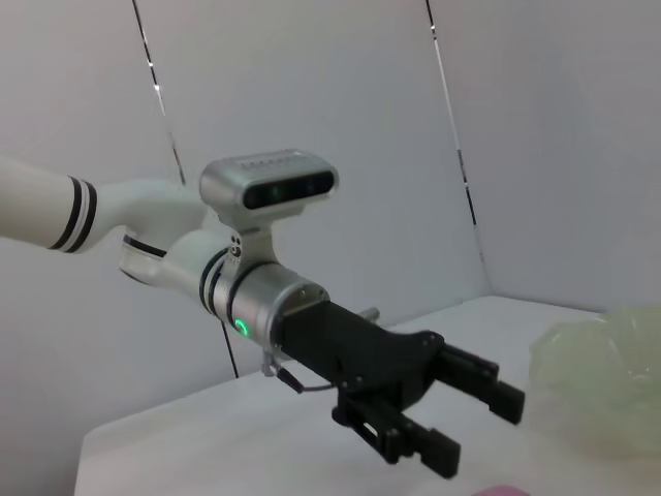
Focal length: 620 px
Can you estimate how far the surface at (407, 280) is from the surface at (336, 133) in meters?
=> 0.238
Are the camera and the surface at (407, 280) more than 0.51 m apart? Write 1 for yes and 0 for no.
=> 1
Given the surface at (623, 469) and the surface at (436, 180), return the one closer to the camera.
=> surface at (623, 469)
The surface at (336, 133) or the surface at (36, 126): which one is nearer the camera?
=> surface at (36, 126)
